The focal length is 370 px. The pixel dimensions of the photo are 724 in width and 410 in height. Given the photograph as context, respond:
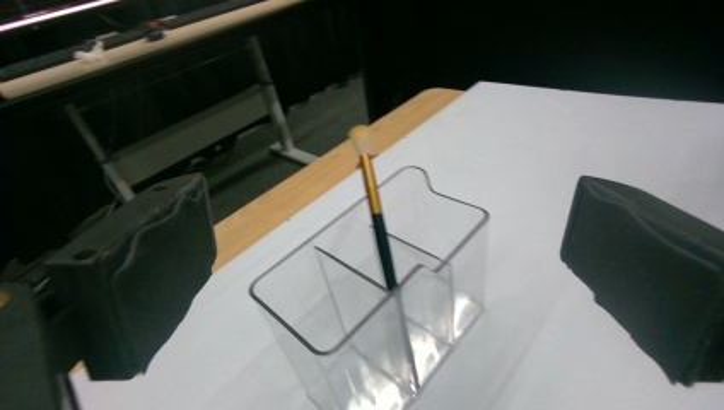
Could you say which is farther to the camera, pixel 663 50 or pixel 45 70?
pixel 45 70

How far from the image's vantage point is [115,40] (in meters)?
1.14

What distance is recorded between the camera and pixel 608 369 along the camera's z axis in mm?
217

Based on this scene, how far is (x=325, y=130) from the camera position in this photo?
2.15 meters

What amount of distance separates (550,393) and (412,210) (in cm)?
13.5

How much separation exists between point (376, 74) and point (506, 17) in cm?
55.9

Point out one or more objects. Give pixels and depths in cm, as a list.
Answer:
- brush (376, 214): 21.8 cm
- organizer (376, 316): 15.9 cm

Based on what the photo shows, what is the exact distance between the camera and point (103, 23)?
1243 mm

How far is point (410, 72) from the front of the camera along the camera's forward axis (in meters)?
1.50

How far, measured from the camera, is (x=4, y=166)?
123.7cm

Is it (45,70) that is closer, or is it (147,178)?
(45,70)

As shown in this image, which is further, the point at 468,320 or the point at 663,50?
the point at 663,50

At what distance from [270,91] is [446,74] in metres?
0.83

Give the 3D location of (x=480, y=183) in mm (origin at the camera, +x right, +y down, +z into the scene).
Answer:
(123, -23, 384)

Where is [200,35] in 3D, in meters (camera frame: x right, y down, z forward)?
(-0.444, -0.469, 1.014)

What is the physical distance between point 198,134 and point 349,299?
163.9 cm

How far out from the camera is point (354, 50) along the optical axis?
2.63 meters

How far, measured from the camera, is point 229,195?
5.721 ft
